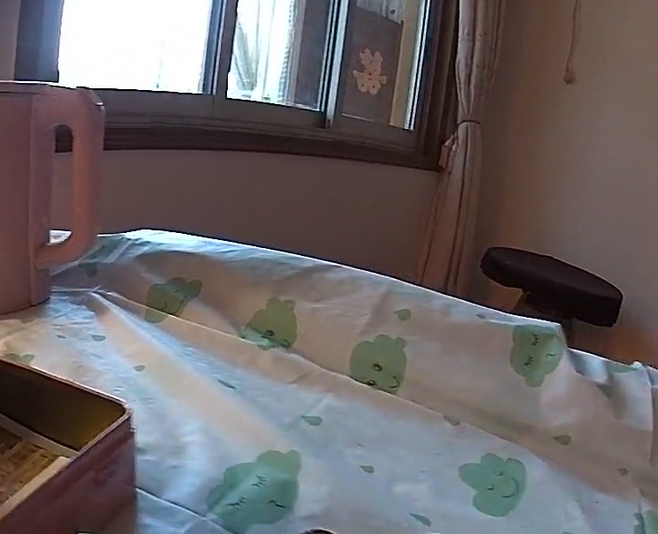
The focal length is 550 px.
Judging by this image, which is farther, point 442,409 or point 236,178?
point 236,178

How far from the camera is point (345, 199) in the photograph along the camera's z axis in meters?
1.968

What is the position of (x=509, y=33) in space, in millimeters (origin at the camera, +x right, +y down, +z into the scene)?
(892, -1181, 2400)

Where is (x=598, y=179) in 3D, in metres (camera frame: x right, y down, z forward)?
(1.212, -0.454, 2.232)

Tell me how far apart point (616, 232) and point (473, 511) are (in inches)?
90.53

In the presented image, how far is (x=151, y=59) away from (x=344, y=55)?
2.453ft

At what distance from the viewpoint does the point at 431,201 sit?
7.909 ft

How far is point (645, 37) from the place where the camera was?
1998 millimetres

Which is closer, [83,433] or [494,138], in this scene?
[83,433]

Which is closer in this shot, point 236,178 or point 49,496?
point 49,496

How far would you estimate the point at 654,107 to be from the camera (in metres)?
2.031

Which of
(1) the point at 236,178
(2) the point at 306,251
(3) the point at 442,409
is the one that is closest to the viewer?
(3) the point at 442,409

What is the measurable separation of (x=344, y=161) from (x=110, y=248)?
1.472 meters

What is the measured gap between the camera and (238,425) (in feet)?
1.019

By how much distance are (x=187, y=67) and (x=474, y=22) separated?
4.250ft

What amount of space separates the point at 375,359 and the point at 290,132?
1414 mm

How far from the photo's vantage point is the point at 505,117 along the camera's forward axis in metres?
2.472

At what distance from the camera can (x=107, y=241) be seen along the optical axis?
1.694 feet

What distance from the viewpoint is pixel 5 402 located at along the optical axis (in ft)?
0.865

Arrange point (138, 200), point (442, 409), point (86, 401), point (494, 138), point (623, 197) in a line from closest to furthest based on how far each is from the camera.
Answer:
point (86, 401) → point (442, 409) → point (138, 200) → point (623, 197) → point (494, 138)

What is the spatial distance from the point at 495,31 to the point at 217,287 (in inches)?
86.97

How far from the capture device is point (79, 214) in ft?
1.424

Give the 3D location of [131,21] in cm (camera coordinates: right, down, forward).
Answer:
(-48.6, -68.4, 127.9)
